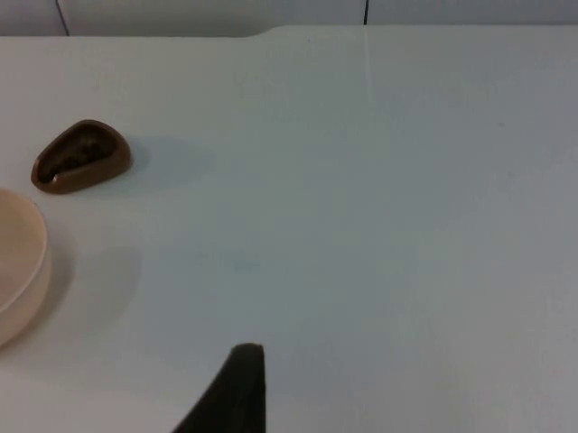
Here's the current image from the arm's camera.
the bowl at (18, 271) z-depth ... 46.9 cm
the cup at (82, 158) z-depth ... 52.9 cm
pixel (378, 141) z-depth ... 57.6 cm
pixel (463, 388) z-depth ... 39.7 cm
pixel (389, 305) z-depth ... 44.3 cm
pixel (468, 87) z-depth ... 63.6 cm
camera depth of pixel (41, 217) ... 43.2 cm
